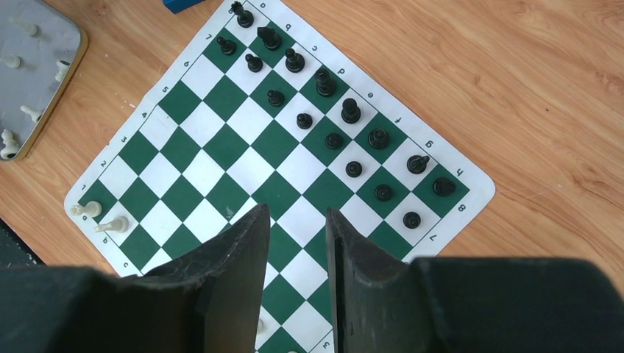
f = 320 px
Horizontally, the green-and-white checkered board at pixel (209,154) is offset from the gripper to the left.
Measured along the approach axis, the fingertips are short of the green-and-white checkered board at pixel (209,154) by 15 cm.
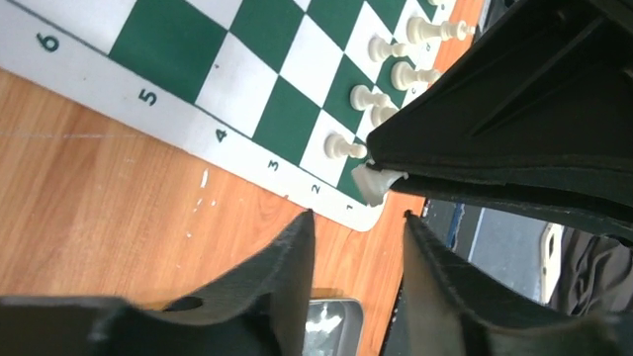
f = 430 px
Horizontally, the board at pixel (196,30) is offset from the gripper to the left.
Measured along the approach axis, the fingertips are short of the board at pixel (196,30) by 8 cm.
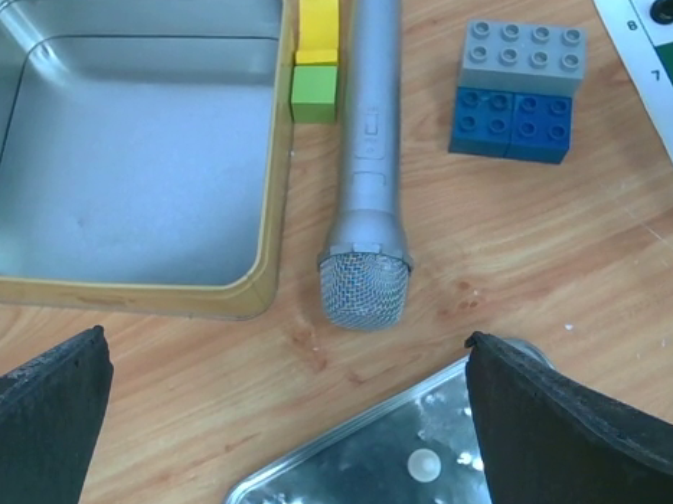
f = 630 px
Horizontally, the grey microphone at pixel (365,262) is offset from the gripper to the right.
Measured along the approach axis, the fingertips are short of the grey microphone at pixel (365,262) by 11 cm.
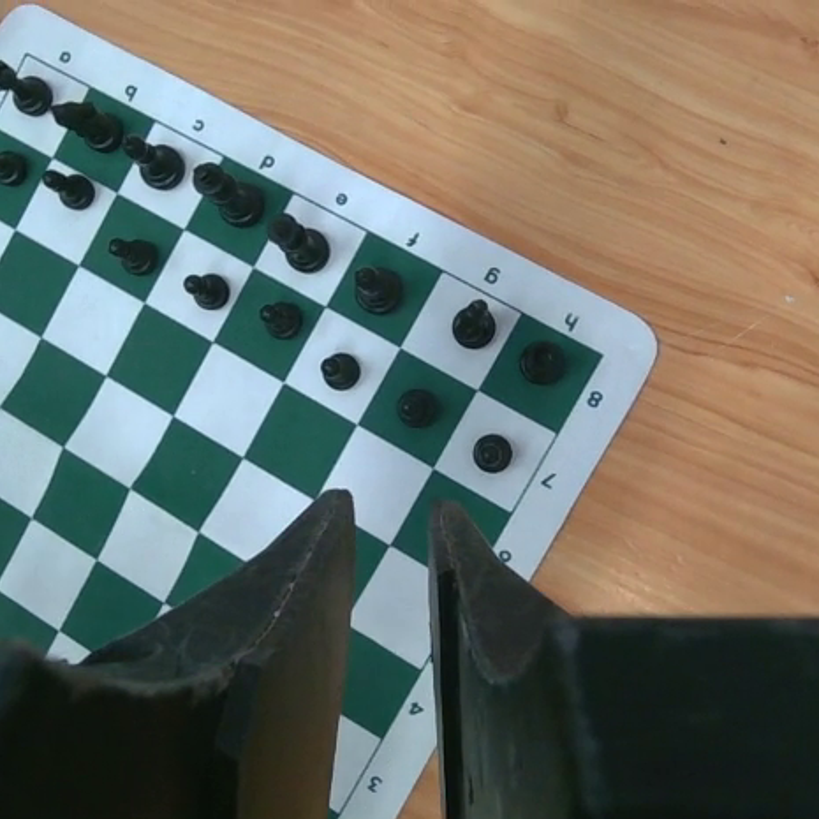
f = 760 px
Horizontally, the green-and-white checkered board at pixel (71,439) is offset from the gripper to the left.
Measured along the approach axis, the fingertips are short of the green-and-white checkered board at pixel (71,439) by 13 cm.
